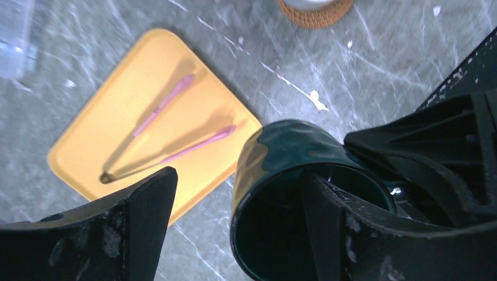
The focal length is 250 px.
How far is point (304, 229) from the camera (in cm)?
19.4
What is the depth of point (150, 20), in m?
0.332
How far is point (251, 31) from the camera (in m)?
0.330
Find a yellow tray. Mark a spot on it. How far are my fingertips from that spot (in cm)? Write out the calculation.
Where the fingertips would meet: pixel (237, 171), depth ~ 14.9 cm
Yellow tray: pixel (206, 108), depth ~ 36.8 cm
Ahead = object depth - fingertip depth = 36.8 - 14.9 = 21.9 cm
Right of the fingertips ~ -5.5 cm
Down from the fingertips ~ -6.6 cm
Straight-line distance = sqrt(ahead**2 + right**2 + down**2) = sqrt(21.9**2 + (-5.5)**2 + (-6.6)**2) = 23.5 cm
